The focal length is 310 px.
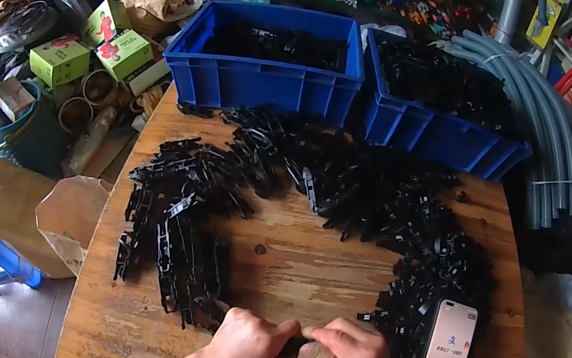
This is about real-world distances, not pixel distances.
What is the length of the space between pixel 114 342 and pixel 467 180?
0.68 meters

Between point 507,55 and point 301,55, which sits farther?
point 507,55

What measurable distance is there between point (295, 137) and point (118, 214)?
0.31 meters

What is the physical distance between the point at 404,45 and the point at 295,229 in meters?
0.42

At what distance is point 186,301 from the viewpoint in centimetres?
35.6

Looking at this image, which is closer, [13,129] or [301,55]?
[301,55]

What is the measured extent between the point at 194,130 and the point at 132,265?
26.8cm

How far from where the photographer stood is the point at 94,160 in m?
1.13

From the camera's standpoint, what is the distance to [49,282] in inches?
39.94

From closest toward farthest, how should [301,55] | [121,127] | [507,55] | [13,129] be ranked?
[301,55] → [507,55] → [13,129] → [121,127]

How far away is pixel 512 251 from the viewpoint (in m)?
0.47

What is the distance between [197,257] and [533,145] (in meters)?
0.82

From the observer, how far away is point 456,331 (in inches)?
13.41

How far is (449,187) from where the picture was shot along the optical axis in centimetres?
53.5

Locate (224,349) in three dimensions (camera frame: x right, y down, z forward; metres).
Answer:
(-0.059, 0.164, 0.266)

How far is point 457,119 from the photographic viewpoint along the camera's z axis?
465 mm

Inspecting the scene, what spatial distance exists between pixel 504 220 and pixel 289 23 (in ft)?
2.04

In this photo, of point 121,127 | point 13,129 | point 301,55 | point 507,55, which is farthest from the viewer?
point 121,127

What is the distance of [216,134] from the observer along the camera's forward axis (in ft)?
1.77

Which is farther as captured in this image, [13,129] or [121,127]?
[121,127]

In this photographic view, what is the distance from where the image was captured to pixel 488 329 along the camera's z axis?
38.3cm

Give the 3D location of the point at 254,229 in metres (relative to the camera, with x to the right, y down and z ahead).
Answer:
(-0.046, 0.072, 0.441)

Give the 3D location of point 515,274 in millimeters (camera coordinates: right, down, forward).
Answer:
(438, 152, 448)
